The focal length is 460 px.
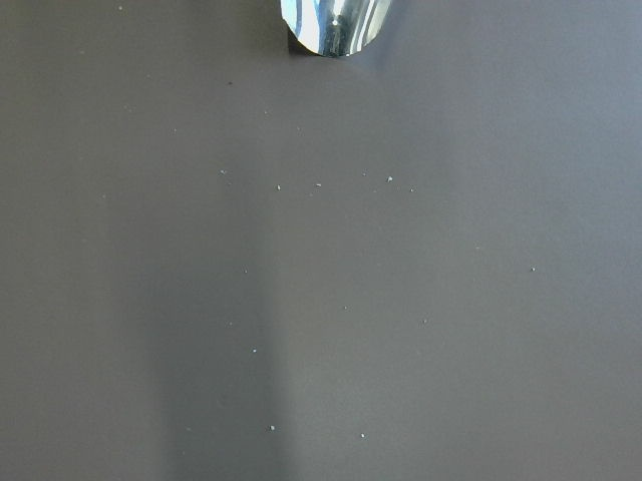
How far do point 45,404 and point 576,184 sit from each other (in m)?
0.422

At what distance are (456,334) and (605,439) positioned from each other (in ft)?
0.436

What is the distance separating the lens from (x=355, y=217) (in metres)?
0.337

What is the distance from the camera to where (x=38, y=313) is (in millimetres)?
345

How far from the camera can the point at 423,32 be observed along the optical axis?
33.2cm

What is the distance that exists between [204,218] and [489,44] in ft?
0.790

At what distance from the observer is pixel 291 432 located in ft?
1.122

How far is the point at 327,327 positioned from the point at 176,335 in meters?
0.112

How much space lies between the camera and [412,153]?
0.335 metres

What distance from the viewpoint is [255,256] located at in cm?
34.0

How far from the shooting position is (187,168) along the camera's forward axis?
1.113 ft

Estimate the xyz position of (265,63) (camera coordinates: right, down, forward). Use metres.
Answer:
(-0.041, -0.127, 0.336)

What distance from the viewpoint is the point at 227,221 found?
0.339m

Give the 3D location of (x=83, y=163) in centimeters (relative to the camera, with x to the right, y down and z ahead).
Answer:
(-17.5, -5.5, 34.1)

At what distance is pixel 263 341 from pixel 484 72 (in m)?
0.251

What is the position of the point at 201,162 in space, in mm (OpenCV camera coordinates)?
(-88, -56, 339)

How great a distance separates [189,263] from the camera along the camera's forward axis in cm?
34.1

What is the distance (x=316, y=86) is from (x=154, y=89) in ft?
0.387
